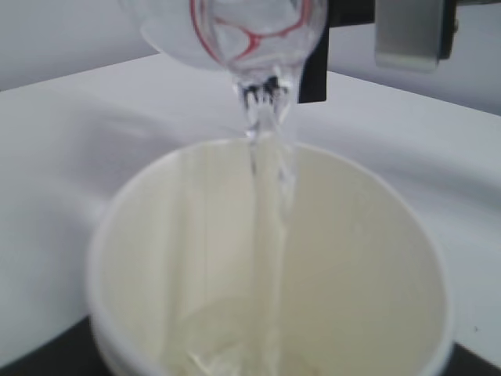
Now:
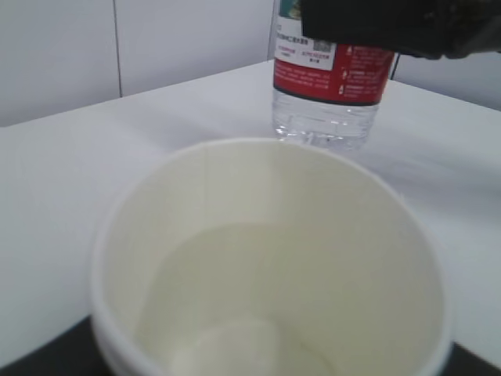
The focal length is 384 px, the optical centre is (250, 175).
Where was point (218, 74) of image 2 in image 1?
[120, 61]
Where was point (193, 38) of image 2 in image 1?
[85, 22]
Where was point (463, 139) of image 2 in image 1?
[369, 120]
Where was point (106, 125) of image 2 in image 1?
out of view
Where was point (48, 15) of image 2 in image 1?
out of view
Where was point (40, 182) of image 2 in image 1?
out of view
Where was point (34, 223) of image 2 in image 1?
out of view
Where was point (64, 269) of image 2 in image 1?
out of view
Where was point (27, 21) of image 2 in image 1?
out of view
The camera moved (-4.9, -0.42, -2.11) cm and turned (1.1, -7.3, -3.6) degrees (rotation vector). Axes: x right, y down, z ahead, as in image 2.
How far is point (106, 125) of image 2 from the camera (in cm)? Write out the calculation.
In image 1: out of view, so can't triangulate
Estimated depth ≈ 35.8 cm
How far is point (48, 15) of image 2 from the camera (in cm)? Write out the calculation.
In image 1: out of view, so can't triangulate
Estimated depth ≈ 34.2 cm
